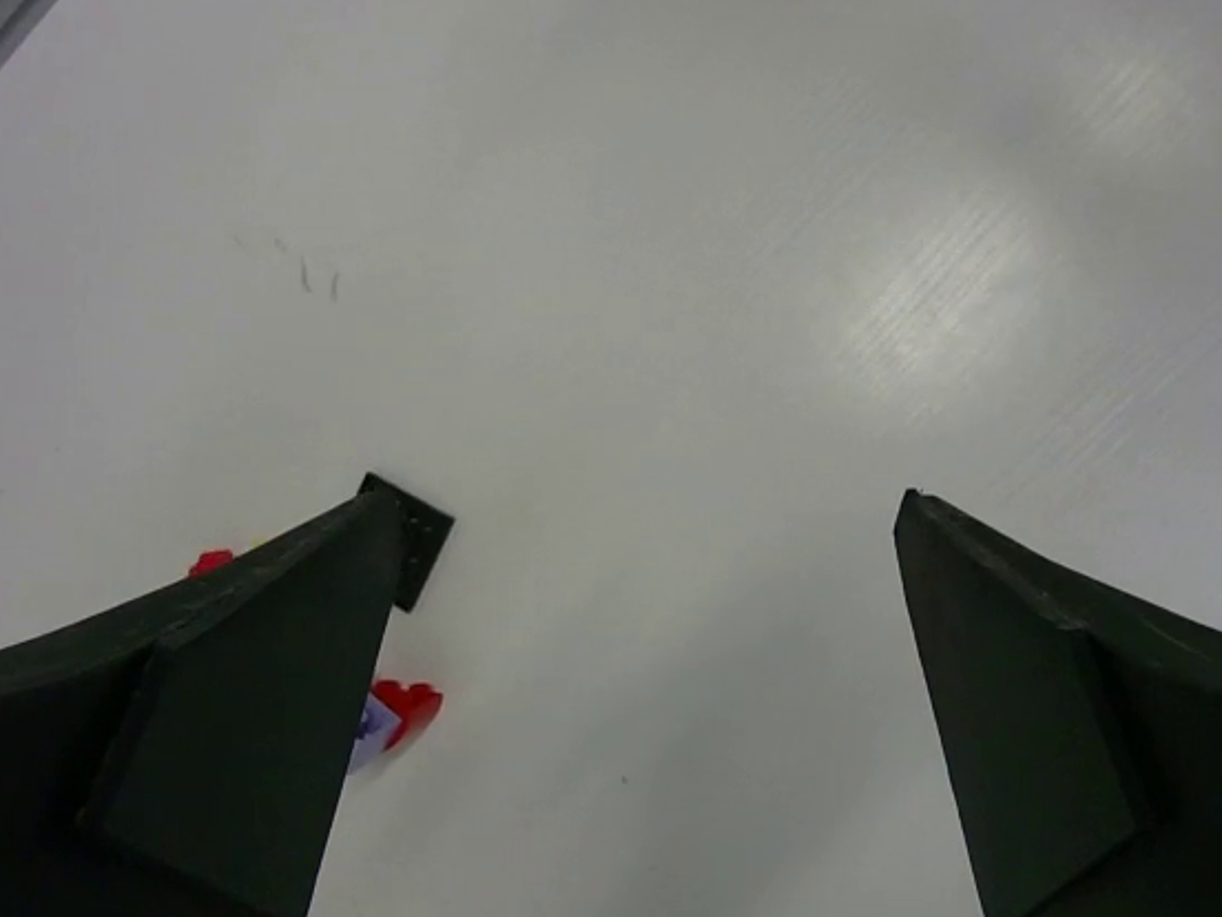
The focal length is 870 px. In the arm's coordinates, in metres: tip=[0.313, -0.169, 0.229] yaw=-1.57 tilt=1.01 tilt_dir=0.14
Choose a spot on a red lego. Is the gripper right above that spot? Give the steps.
Red lego: at (408, 705)
Spot straight below the gripper: (779, 511)
Gap right in the picture ≈ -0.159 m
Gap up in the picture ≈ -0.082 m
Picture right, in the arm's axes = (cos(yaw), sin(yaw)) = (cos(-1.57), sin(-1.57)) = (0.001, -1.000)
Picture up, in the arm's axes = (-sin(yaw), cos(yaw)) = (1.000, 0.001)
Move = gap right · picture right + gap up · picture up = -0.159 · (0.001, -1.000) + (-0.082) · (1.000, 0.001) = (-0.082, 0.159) m
Target = tip + move = (0.313, -0.169) + (-0.082, 0.159) = (0.231, -0.010) m
Length of the move = √((-0.082)² + 0.159²) = 0.179 m
Lined up (within 0.02 m)? 0.179 ≥ 0.02, so no
